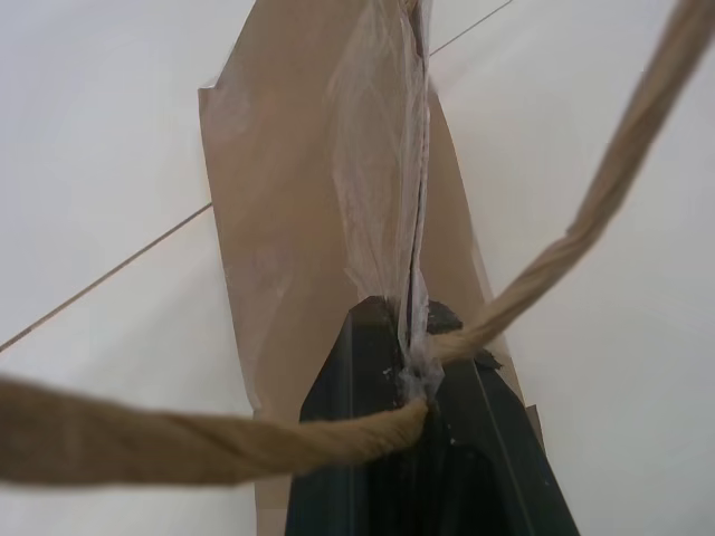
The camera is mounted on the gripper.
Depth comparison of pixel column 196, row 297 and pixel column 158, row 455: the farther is pixel column 196, row 297.
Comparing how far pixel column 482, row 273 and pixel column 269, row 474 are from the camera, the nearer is pixel column 269, row 474.
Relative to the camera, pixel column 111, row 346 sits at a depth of 193 mm.
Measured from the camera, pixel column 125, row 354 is 192 mm away.
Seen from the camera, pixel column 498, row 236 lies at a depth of 200 mm.
